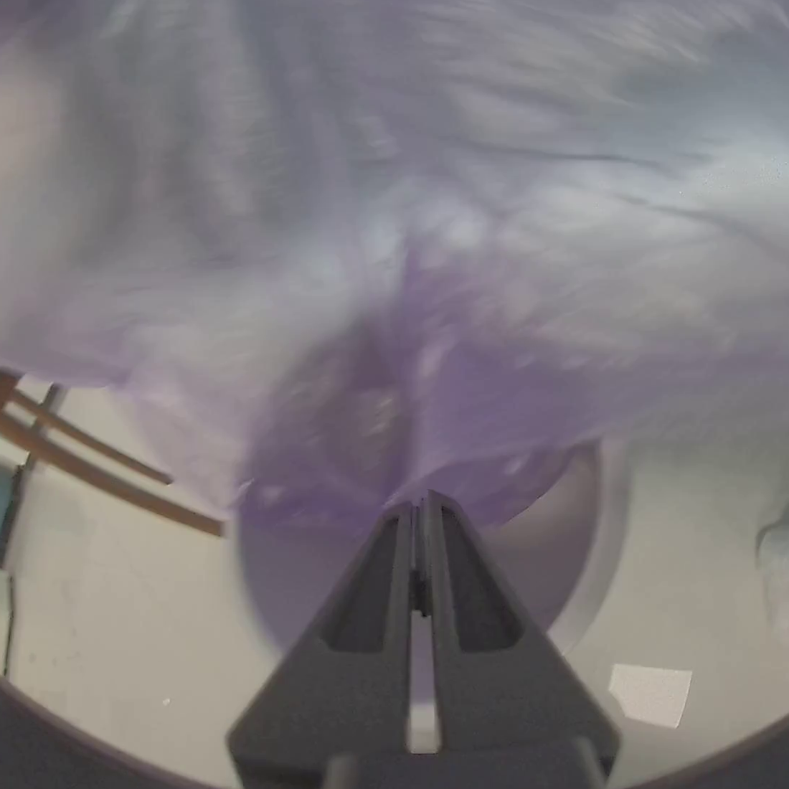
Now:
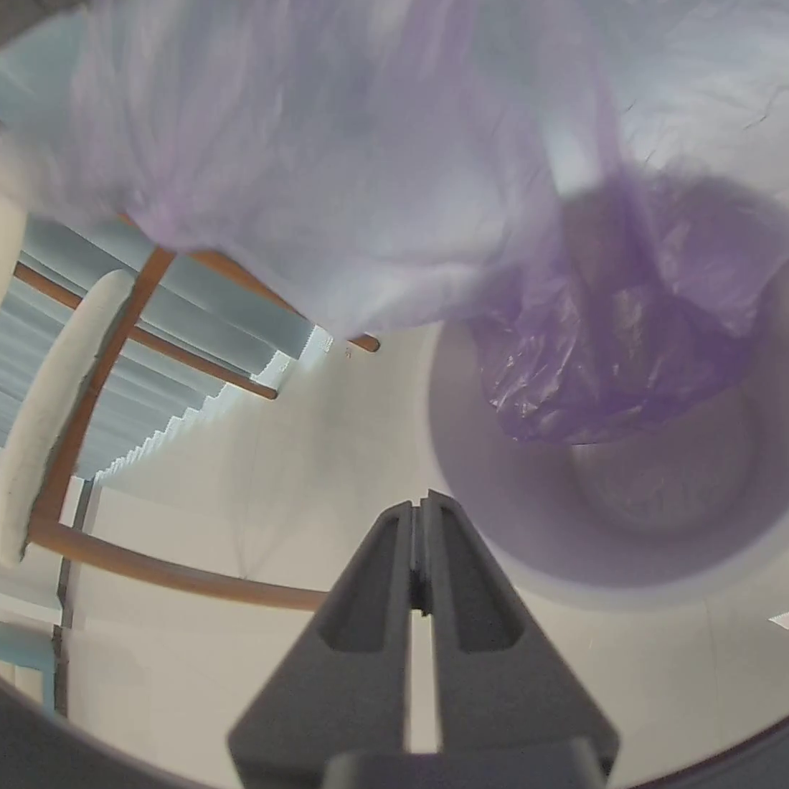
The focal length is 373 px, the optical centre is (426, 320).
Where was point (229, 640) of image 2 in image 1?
[144, 525]
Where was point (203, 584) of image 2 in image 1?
[104, 484]
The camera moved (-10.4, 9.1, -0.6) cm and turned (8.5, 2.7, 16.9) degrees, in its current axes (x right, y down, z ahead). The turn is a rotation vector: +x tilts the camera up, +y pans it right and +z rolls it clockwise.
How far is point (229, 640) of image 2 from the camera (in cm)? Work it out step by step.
In image 1: (144, 525)
Lens distortion: too large to triangulate
Depth ≈ 55.8 cm
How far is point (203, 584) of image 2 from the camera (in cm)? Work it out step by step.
In image 1: (104, 484)
Lens distortion: too large to triangulate
Depth ≈ 28.9 cm
